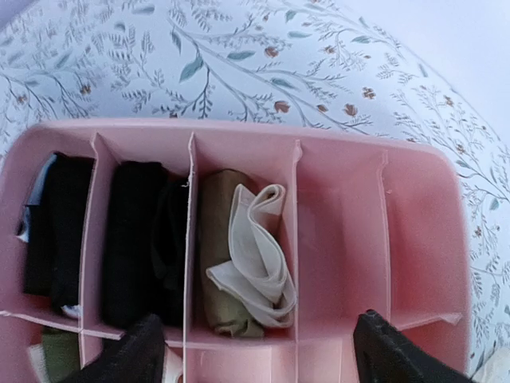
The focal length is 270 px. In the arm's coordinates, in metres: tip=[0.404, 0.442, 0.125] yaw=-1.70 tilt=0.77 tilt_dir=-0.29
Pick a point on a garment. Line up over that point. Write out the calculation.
Garment: pixel (256, 277)
Spot straight below the gripper: (245, 311)
Gap right in the picture ≈ 0.005 m
Gap up in the picture ≈ 0.020 m
Picture right, in the arm's axes = (cos(yaw), sin(yaw)) = (cos(-1.70), sin(-1.70)) = (-0.129, -0.992)
Picture up, in the arm's axes = (-sin(yaw), cos(yaw)) = (0.992, -0.129)
Move = gap right × picture right + gap up × picture up = 0.005 × (-0.129, -0.992) + 0.020 × (0.992, -0.129) = (0.019, -0.008) m
New position = tip + move = (0.404, 0.442) + (0.019, -0.008) = (0.423, 0.434) m
Length of the move = √(0.019² + (-0.008)²) = 0.021 m
Lined up already (within 0.02 m)? 0.021 ≥ 0.02, so no
